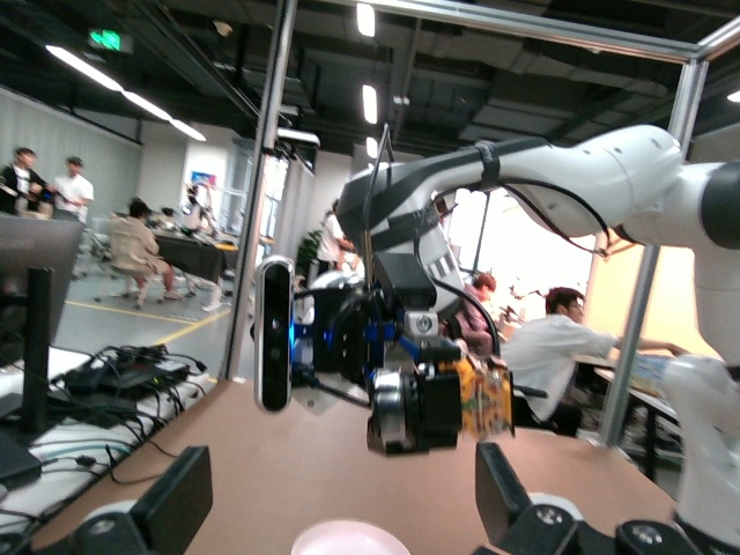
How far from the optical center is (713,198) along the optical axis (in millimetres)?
501

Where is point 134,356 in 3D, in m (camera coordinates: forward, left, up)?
(1.217, 0.653, -0.203)

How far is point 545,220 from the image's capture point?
54.2cm

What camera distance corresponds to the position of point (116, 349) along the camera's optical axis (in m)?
1.213

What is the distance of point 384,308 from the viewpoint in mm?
312

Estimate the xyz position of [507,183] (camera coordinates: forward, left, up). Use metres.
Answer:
(0.513, -0.153, 0.114)

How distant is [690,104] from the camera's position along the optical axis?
1254mm

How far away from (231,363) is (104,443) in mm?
493

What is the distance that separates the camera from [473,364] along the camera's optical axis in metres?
0.254

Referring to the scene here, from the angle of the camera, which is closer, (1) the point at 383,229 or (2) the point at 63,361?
(1) the point at 383,229

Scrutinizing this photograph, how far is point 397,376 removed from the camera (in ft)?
0.801

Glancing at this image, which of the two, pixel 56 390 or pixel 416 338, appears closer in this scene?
pixel 416 338

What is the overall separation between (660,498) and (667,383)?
20.29 inches

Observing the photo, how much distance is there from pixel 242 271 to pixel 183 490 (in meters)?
1.232

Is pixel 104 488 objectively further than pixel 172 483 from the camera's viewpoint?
Yes

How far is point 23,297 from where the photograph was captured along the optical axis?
901 mm

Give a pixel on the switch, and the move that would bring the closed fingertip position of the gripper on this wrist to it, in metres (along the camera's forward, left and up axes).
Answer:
(445, 406), offset (0.068, -0.048, -0.002)

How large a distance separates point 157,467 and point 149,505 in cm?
86.4
